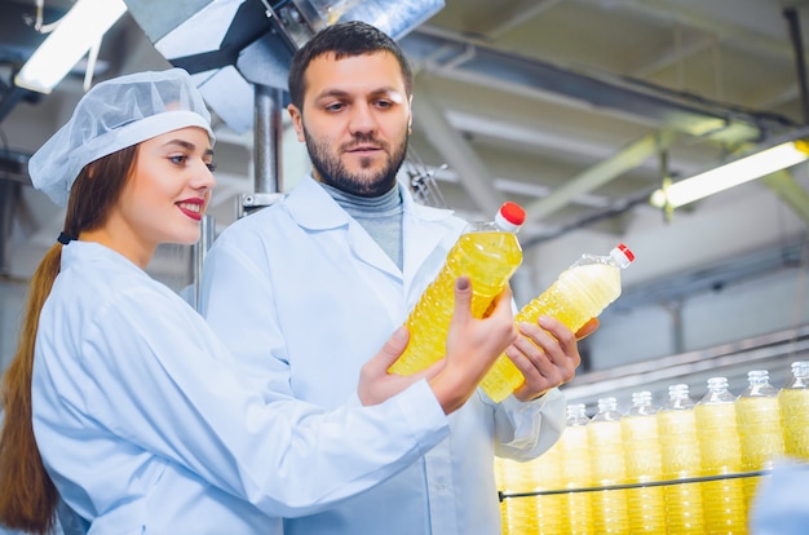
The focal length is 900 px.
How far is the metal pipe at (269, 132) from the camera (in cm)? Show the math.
Endpoints: (267, 86), (267, 193)
True size ≈ 31.0 cm
Apparent size = 193 − 86 = 107 px
Distance from the camera = focal length × true size ÷ apparent size = 900 × 31.0 ÷ 107 = 260.7 cm
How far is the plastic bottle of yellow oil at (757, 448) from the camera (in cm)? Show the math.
Endpoints: (766, 370), (746, 509)
True size ≈ 32.2 cm
Apparent size = √((766 − 746)² + (509 − 370)²) = 140 px
Distance from the camera = focal length × true size ÷ apparent size = 900 × 32.2 ÷ 140 = 207.0 cm
